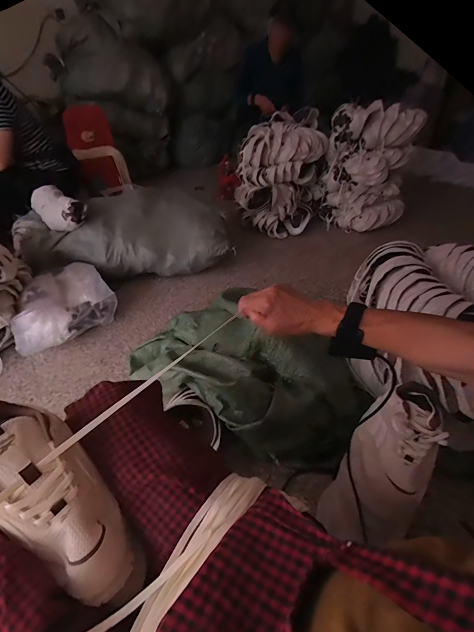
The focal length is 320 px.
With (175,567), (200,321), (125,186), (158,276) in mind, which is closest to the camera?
(175,567)

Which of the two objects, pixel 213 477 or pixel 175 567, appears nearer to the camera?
pixel 175 567

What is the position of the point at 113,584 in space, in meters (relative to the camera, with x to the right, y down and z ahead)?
(-0.134, 0.293, 0.349)

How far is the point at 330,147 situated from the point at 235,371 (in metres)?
1.275

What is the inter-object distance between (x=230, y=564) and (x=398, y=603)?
143 mm

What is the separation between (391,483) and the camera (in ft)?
1.917

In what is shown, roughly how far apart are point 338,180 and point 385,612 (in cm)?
171.8

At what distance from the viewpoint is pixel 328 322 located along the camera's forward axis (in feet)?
1.534

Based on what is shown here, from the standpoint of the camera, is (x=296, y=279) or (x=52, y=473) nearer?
(x=52, y=473)

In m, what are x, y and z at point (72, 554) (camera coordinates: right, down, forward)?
(-0.176, 0.255, 0.342)

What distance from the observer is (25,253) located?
4.486ft

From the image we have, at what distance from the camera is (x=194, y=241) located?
1387 millimetres

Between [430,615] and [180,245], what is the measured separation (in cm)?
134.5

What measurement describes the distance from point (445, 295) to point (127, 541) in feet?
2.396

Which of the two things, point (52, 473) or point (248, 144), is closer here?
point (52, 473)

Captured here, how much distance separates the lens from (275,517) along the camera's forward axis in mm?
315

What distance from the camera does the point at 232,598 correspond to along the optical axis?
0.860 feet

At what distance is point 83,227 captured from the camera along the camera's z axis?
4.364 ft

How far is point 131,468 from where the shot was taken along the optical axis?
15.87 inches

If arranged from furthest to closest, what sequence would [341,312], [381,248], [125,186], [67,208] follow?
[125,186], [67,208], [381,248], [341,312]

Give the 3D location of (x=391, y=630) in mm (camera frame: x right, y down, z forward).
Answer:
(91, 184, 188)

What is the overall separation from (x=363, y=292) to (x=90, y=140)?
2023mm

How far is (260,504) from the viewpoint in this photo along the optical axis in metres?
0.334
